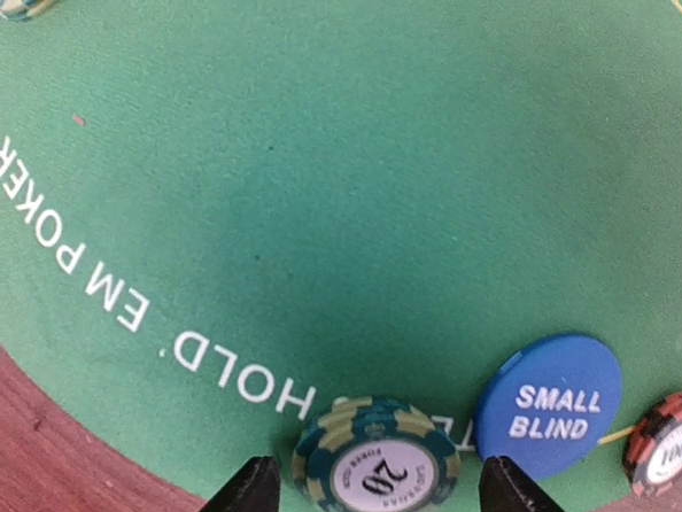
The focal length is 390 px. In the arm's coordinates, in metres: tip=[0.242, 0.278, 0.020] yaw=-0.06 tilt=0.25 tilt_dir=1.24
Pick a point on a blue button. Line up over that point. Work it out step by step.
Blue button: pixel (544, 412)
Where the gripper would land: (379, 481)
Gap right in the image ~ 0.046 m
Gap up in the image ~ 0.014 m
Image right, in the arm's axes = (cos(yaw), sin(yaw)) = (cos(-0.06), sin(-0.06)) = (0.998, -0.060)
Image up, in the arm's axes = (-sin(yaw), cos(yaw)) = (0.060, 0.998)
Move = gap right * image right + gap up * image up = 0.046 * (0.998, -0.060) + 0.014 * (0.060, 0.998) = (0.047, 0.011) m
Target = tip + move = (0.242, 0.278) + (0.047, 0.011) = (0.289, 0.289) m
Distance to move = sqrt(0.047**2 + 0.011**2) = 0.048 m
Lined up before the move (within 0.02 m)? 0.048 >= 0.02, so no
